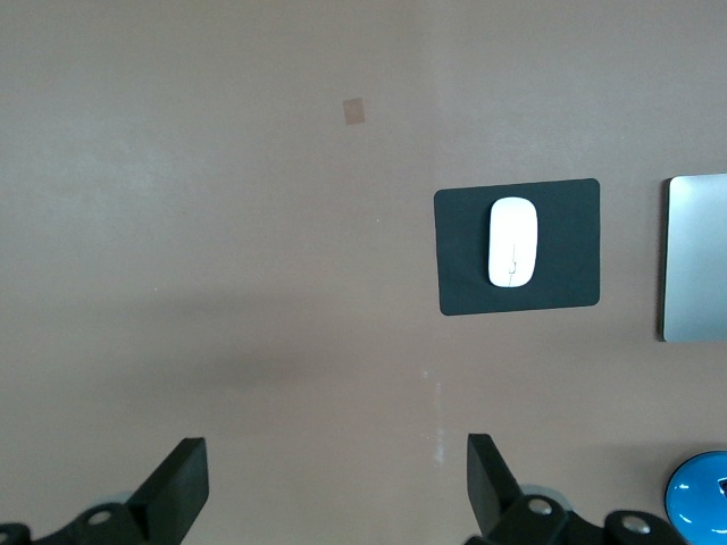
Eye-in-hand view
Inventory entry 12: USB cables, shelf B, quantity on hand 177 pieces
Query: Before I do anything, I need to know how wide the mouse at x=511, y=241 is. Give it in cm. Digits only.
Result: 6.0
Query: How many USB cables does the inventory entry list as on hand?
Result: The entry lists 177 pieces on hand.
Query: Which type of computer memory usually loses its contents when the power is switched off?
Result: RAM
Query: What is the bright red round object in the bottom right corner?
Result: The round object in the bottom right corner is blue, not red.
Query: how long is the mouse at x=511, y=241 actually, not in the image
Give it in cm. Digits only.
Result: 11.2
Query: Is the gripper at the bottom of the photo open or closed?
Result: Open
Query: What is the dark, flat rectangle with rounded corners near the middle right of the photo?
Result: It is a mouse pad.
